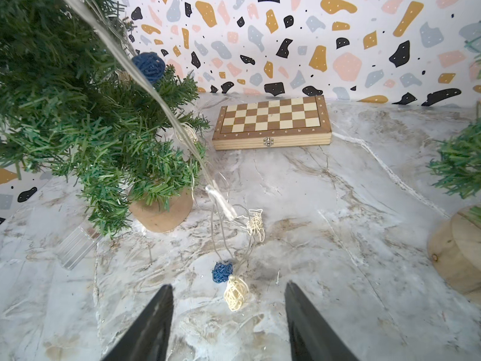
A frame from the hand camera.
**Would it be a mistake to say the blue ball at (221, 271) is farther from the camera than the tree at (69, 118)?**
no

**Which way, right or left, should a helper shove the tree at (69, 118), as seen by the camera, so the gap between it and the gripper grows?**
left

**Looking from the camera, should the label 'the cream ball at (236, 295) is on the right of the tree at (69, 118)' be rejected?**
no

